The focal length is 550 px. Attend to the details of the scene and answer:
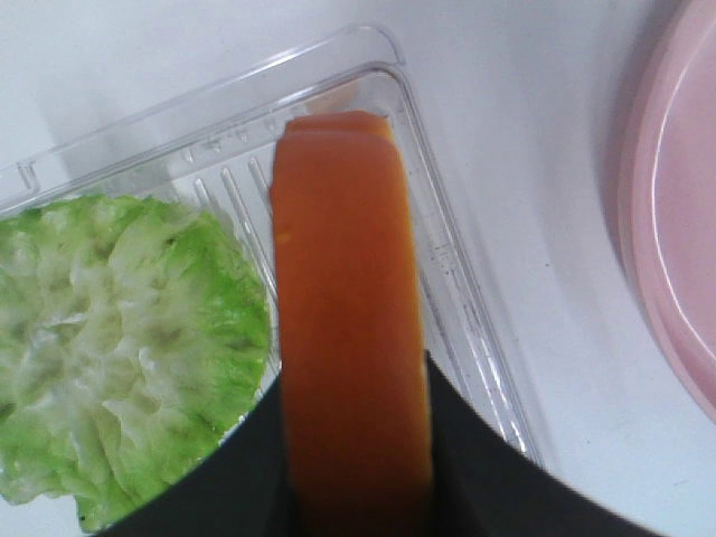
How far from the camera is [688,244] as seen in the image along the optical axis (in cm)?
18.7

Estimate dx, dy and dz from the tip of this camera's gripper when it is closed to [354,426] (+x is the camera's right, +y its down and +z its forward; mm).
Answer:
(0, -8, -50)

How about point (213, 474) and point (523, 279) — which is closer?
point (213, 474)

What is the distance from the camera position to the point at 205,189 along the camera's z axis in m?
0.206

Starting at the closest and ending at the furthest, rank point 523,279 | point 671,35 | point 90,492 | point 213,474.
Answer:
point 213,474 < point 90,492 < point 671,35 < point 523,279

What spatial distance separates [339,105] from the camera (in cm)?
19.6

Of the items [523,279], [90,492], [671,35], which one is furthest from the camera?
[523,279]

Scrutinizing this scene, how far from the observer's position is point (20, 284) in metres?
0.161

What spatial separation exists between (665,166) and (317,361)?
0.160 meters

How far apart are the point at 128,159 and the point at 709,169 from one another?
7.98 inches

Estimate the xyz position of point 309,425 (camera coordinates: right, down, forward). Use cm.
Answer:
(-0.6, 2.3, 7.1)

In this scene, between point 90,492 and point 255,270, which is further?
point 255,270

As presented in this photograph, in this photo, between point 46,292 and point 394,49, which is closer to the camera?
point 46,292

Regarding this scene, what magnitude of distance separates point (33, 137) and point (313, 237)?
0.182 m

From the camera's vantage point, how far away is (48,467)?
0.485 feet

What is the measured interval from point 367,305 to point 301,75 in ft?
0.471

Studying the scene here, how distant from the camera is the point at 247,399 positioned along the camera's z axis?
213 mm

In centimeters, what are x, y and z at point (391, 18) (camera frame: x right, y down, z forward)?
(1.2, -7.7, 19.0)

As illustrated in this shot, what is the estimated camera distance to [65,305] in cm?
17.3

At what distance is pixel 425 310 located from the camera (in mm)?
208

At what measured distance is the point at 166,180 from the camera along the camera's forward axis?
0.206 m

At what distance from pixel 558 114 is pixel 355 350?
151mm

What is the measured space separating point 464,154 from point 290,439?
0.476ft

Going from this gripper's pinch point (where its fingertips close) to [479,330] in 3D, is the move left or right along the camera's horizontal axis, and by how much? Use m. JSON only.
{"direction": "right", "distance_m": 0.046}

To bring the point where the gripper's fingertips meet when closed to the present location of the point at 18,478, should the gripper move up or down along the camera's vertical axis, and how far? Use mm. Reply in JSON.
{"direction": "down", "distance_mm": 28}

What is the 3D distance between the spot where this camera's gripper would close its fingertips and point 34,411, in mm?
96

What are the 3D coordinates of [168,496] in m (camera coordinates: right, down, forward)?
(-0.023, 0.031, 0.068)
